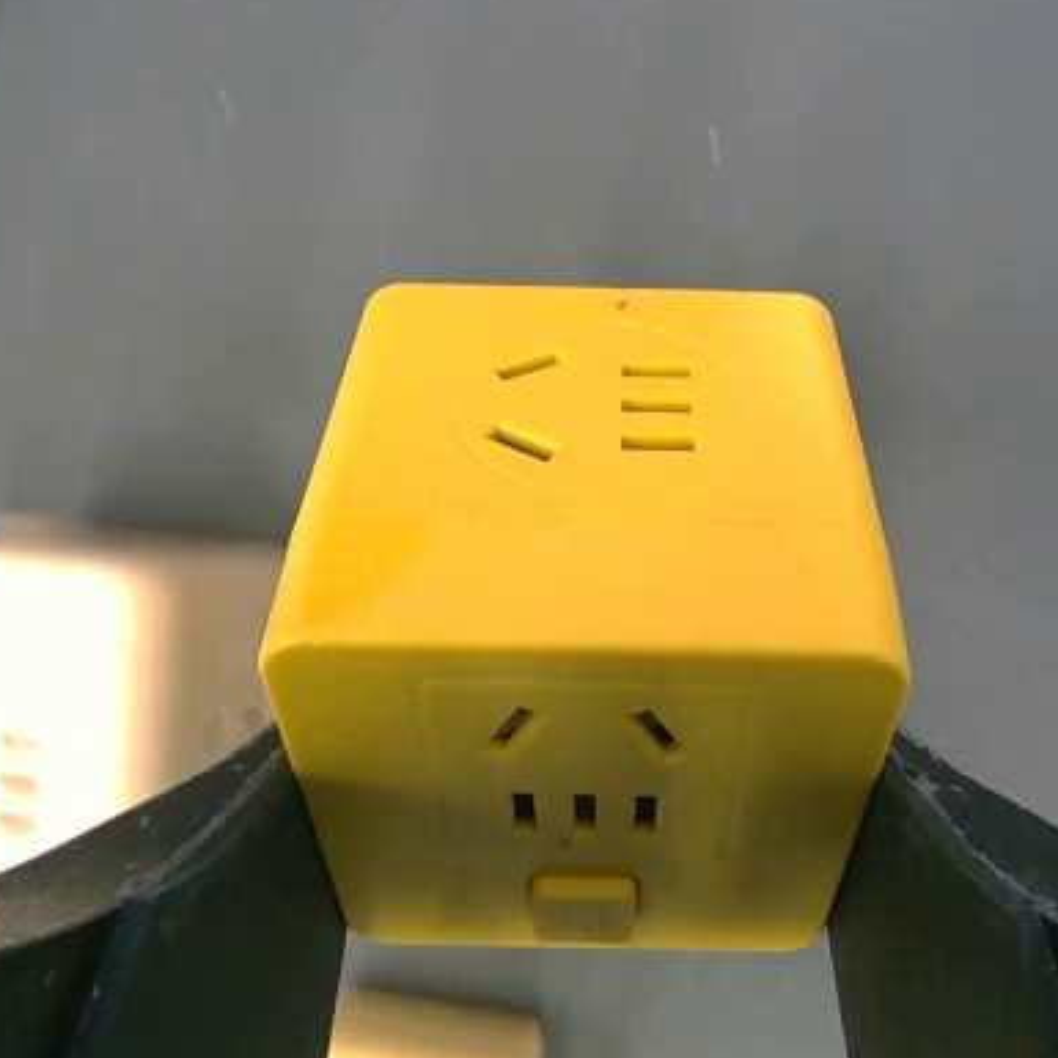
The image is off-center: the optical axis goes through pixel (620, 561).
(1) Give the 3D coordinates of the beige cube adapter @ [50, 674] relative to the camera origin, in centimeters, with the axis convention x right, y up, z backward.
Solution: (-8.9, -1.8, -16.8)
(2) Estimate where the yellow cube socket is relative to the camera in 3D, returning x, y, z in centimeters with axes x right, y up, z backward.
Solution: (-0.3, -0.8, -9.2)
